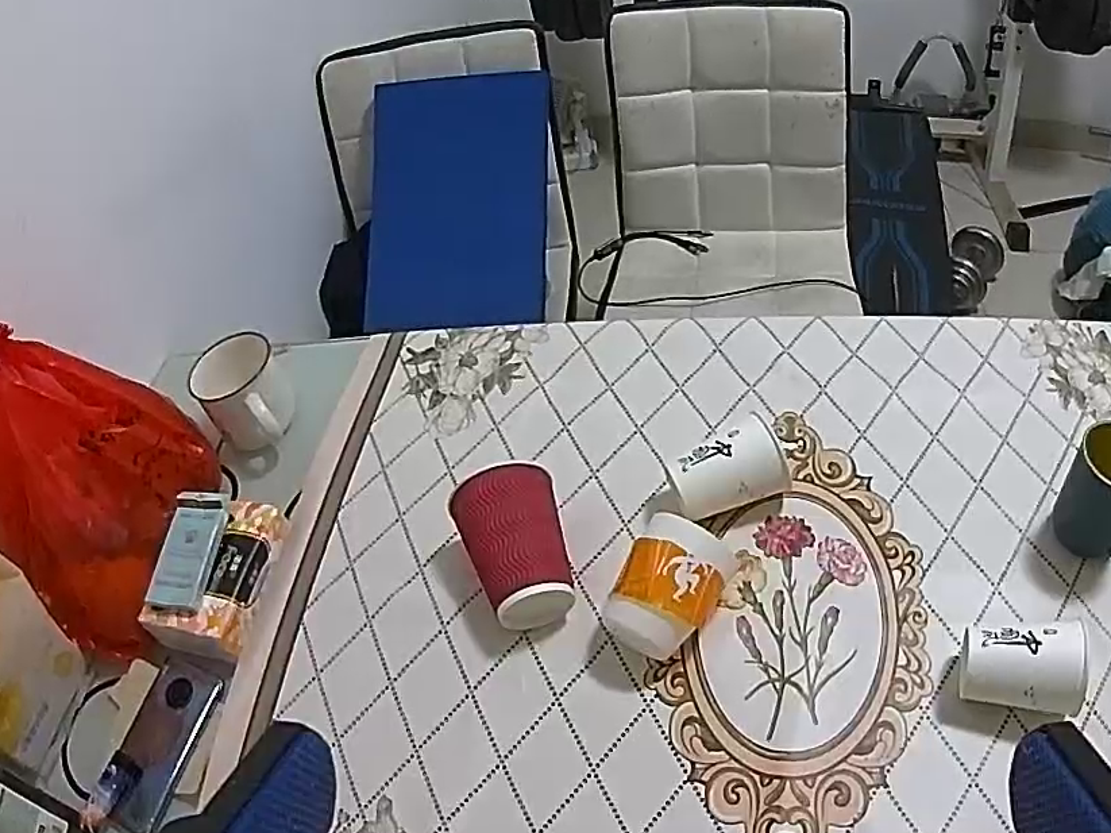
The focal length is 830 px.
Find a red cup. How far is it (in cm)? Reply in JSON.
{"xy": [515, 548], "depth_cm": 61.1}
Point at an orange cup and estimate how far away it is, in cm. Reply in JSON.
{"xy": [666, 585], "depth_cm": 58.1}
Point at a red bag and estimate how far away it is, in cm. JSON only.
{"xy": [56, 461], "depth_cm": 56.9}
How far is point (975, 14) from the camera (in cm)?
201.5
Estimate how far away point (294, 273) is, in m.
1.230
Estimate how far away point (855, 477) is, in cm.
71.3
